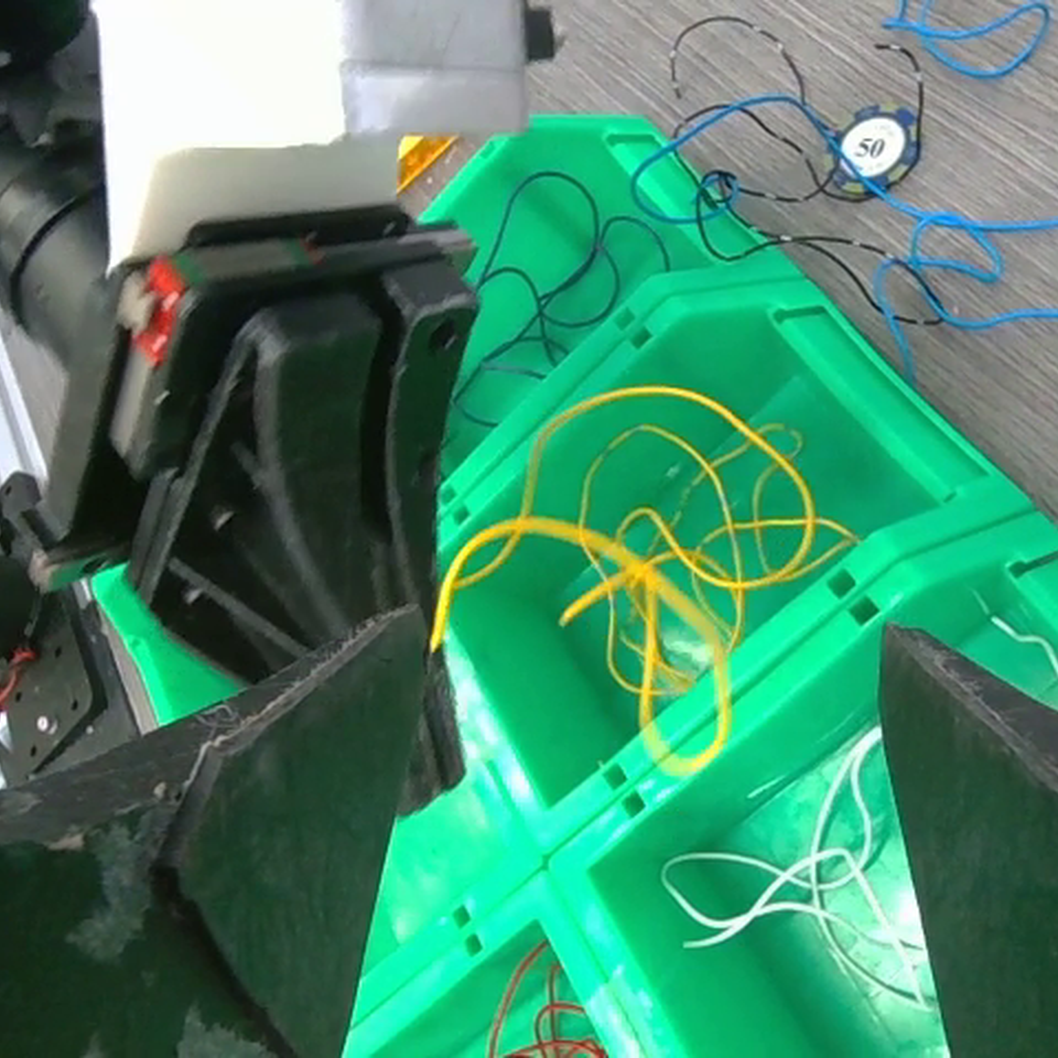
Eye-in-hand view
### Can you tell me if the poker-chip disc is too wide for a gripper that opens to 0.52 inches? Write 1 for yes and 0 for no.
1

### Should the green tray at (754, 342) go down or up in the frame in order to reach the poker-chip disc?
Up.

### Must the green tray at (754, 342) go left or right to be in the horizontal centre of the picture?
Left.

### Keeping the camera still, which direction would the poker-chip disc have to move to be centred left-to-right in the image? Answer left or right.
Left.

